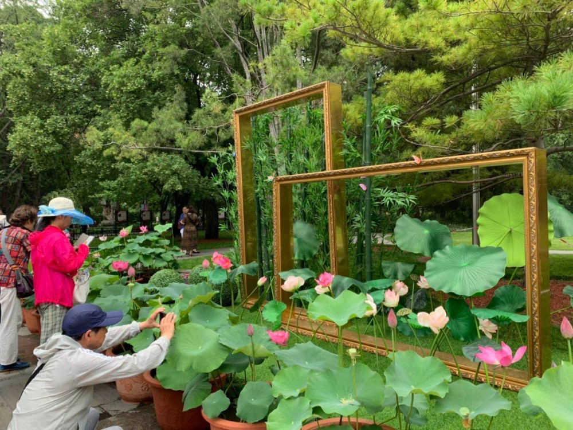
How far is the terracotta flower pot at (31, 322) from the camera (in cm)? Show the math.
Edges: (30, 308), (32, 334)
True span: about 24.2 cm
Apparent span = sqrt((32 - 30)^2 + (334 - 308)^2) = 26 px
Focal length: about 430 px
Depth = focal length * true span / apparent span = 430 * 24.2 / 26 = 400.2 cm
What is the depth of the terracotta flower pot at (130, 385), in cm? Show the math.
Edges: (112, 349), (129, 404)
True span: about 33.4 cm
Apparent span = sqrt((129 - 112)^2 + (404 - 349)^2) = 58 px
Depth = focal length * true span / apparent span = 430 * 33.4 / 58 = 247.6 cm
